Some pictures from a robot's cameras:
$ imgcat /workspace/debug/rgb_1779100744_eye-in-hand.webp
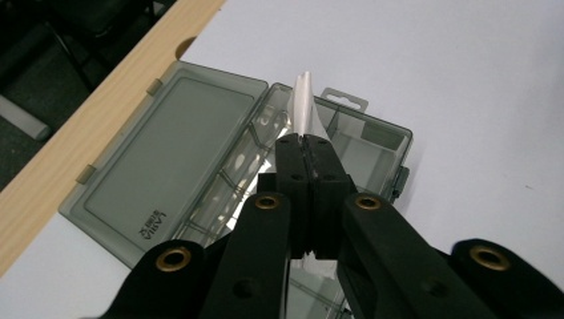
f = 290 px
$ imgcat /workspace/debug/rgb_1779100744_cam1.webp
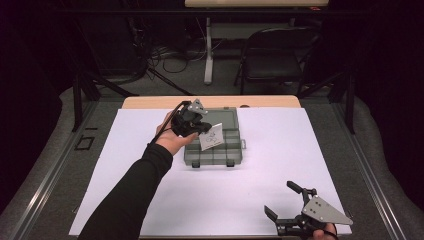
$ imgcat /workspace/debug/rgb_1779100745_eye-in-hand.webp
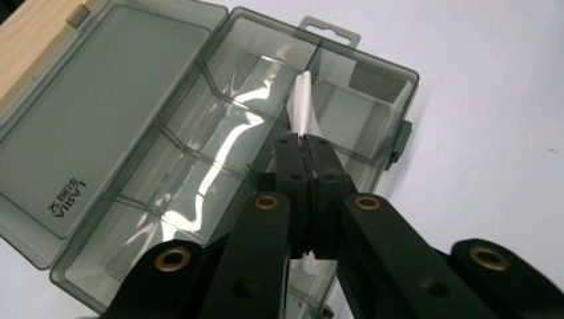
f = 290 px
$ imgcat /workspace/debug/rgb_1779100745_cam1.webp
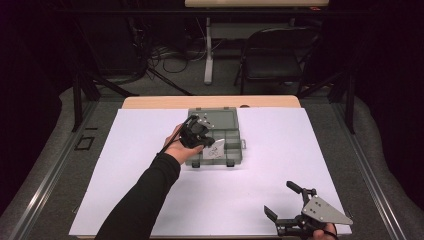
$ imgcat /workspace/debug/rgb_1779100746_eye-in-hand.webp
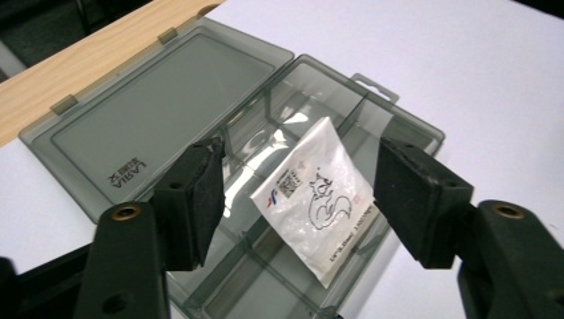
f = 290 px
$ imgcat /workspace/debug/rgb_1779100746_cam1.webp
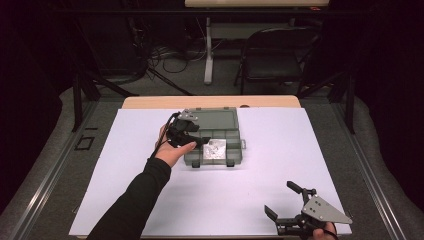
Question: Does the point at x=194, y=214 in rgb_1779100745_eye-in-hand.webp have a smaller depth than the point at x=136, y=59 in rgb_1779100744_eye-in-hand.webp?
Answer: yes

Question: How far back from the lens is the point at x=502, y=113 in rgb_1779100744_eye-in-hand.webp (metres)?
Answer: 0.274

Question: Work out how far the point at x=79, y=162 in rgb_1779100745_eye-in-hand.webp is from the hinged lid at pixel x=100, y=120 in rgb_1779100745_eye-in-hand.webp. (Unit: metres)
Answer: 0.034

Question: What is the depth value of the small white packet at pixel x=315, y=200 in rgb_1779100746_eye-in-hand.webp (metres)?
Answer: 0.186

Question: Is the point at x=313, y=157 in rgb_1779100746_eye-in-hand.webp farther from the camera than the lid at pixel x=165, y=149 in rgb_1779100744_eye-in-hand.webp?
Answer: no

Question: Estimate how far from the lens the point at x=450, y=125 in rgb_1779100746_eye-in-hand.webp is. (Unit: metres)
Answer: 0.263

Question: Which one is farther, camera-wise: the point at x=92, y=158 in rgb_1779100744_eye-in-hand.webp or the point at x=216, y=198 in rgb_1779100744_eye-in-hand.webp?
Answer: point at x=92, y=158 in rgb_1779100744_eye-in-hand.webp

